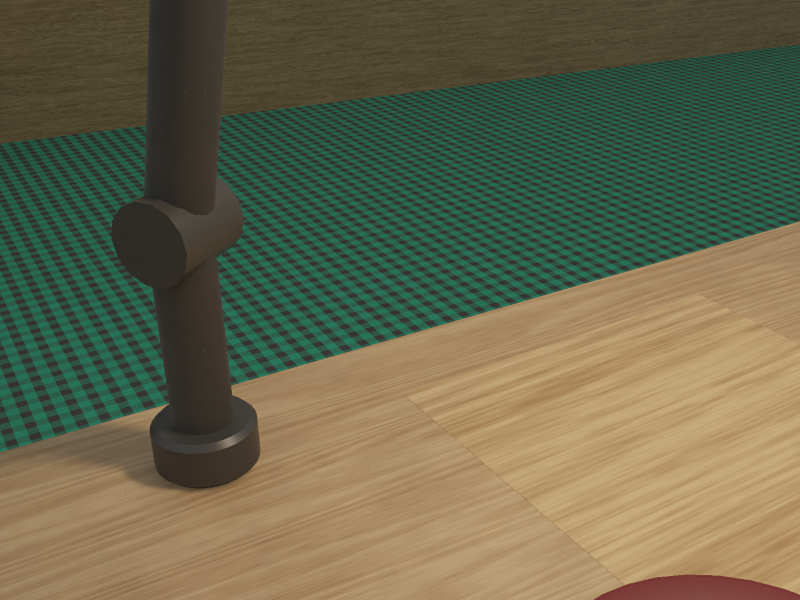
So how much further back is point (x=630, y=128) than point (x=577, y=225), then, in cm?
77.6

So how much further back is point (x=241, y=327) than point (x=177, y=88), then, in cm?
165.5

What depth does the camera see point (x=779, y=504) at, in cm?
64.1

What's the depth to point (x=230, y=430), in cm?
66.7

